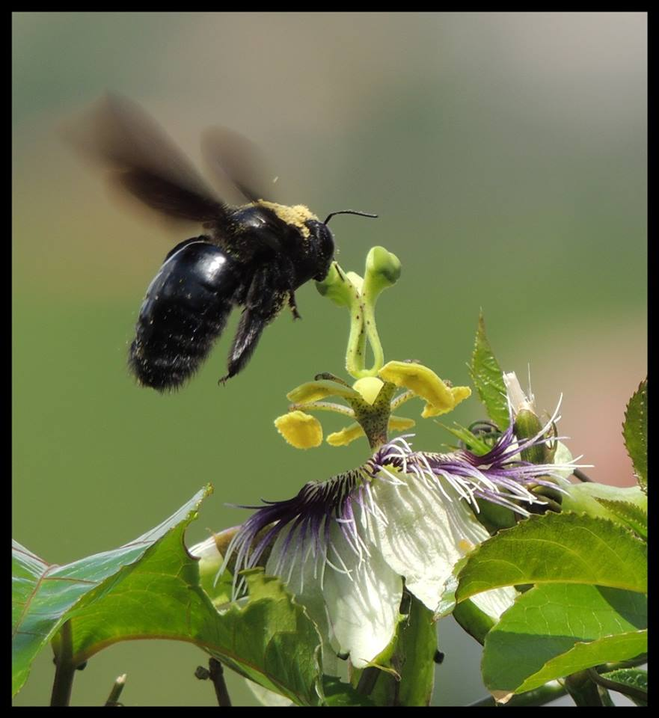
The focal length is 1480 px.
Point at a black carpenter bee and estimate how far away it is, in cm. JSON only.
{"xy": [211, 260], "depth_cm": 19.6}
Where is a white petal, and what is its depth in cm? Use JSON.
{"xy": [346, 596], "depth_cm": 15.4}
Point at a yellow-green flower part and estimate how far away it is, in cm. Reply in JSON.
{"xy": [425, 387], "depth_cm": 17.4}
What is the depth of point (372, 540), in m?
0.159
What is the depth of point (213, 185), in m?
0.205
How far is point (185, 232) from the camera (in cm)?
20.7
